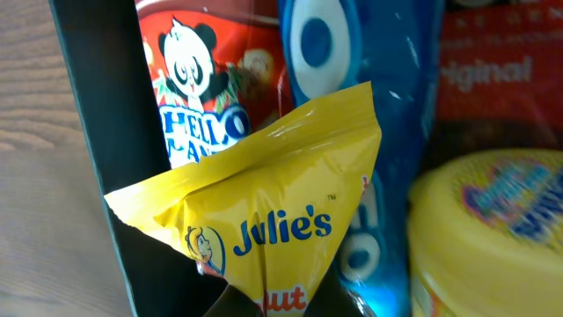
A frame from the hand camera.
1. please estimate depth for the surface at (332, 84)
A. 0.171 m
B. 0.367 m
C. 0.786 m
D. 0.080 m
D. 0.080 m
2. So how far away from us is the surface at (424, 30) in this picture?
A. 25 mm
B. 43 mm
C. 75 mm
C. 75 mm
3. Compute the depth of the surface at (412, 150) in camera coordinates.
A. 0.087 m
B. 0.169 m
A. 0.087 m
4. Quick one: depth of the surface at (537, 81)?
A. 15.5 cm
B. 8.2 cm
B. 8.2 cm
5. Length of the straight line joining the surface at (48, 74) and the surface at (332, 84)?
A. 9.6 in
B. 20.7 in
A. 9.6 in
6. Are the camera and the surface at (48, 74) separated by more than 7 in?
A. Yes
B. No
A. Yes
